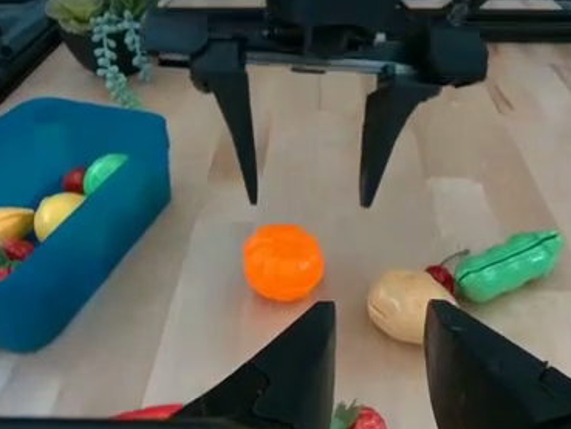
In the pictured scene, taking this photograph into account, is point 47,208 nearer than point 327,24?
No

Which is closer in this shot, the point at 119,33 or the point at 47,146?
the point at 47,146

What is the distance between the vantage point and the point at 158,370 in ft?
0.961

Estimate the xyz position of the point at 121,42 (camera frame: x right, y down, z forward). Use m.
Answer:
(-0.172, -0.182, 0.559)

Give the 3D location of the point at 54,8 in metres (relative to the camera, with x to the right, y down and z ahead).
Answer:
(-0.243, -0.218, 0.566)

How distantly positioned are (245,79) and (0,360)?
0.713ft

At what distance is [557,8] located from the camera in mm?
680

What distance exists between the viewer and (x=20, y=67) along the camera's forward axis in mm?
607

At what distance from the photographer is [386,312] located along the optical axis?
28.6 cm

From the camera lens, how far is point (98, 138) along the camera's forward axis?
1.366 feet

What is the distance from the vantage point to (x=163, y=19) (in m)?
0.252

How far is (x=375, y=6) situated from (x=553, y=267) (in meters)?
0.227

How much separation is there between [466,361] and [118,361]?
10.44 inches

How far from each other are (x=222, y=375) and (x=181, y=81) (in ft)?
1.296

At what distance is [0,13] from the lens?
325.9cm

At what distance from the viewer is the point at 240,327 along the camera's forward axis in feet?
1.029

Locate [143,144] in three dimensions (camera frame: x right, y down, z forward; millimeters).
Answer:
(-107, -52, 395)

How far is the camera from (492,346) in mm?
76

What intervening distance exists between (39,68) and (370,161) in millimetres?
496

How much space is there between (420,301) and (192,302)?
147 mm

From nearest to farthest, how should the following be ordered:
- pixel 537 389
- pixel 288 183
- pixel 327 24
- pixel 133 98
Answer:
pixel 537 389 < pixel 327 24 < pixel 288 183 < pixel 133 98

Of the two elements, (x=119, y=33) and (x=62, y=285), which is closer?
(x=62, y=285)

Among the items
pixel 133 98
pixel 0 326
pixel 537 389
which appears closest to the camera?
pixel 537 389
